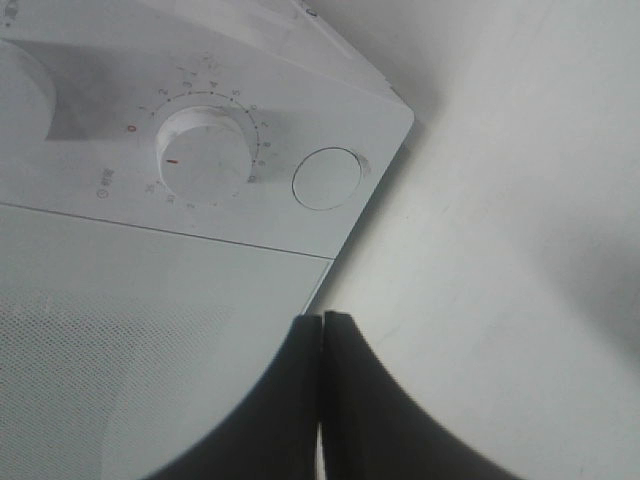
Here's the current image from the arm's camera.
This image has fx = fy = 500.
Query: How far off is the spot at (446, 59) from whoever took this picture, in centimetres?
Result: 25.0
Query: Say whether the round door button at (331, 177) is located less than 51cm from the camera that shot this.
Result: Yep
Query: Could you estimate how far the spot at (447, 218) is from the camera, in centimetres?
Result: 22.6
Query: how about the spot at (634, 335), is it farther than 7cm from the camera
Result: Yep
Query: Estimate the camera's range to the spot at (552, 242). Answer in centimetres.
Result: 17.7
